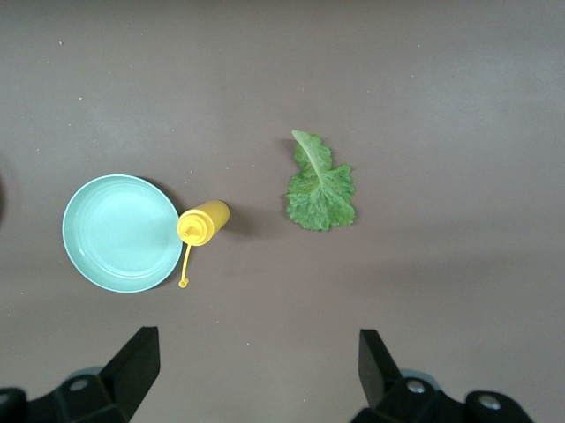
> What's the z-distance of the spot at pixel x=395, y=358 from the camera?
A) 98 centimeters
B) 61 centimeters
B)
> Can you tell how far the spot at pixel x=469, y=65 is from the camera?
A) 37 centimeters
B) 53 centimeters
B)
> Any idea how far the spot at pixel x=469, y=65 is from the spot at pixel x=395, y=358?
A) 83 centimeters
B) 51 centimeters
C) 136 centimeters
B)
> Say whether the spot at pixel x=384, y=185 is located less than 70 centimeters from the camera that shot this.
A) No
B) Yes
B)
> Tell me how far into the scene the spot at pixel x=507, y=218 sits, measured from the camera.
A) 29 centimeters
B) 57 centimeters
B)
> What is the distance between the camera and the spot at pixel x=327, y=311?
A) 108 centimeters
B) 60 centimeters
B)
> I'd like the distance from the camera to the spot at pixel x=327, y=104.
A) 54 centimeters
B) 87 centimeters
A)
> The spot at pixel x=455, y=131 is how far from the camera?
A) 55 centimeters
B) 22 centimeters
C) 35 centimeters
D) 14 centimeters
A)
